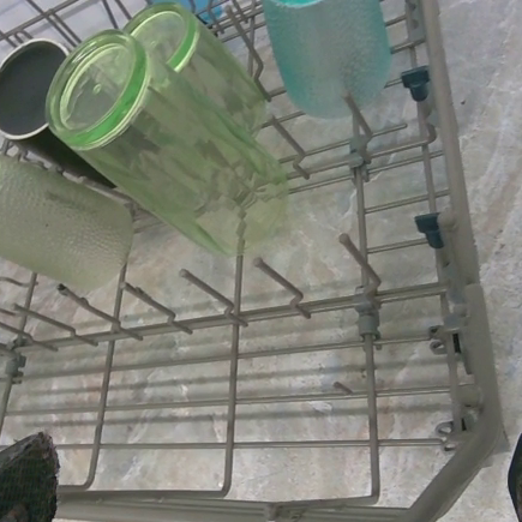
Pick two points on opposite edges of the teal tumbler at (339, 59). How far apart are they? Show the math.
Physical span ≈ 7.6 cm
Edges: (275, 59), (391, 59)
Apparent span = 391 - 275 = 116 px
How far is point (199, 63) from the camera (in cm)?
29.7
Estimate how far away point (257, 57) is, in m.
0.438
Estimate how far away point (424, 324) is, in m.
0.291
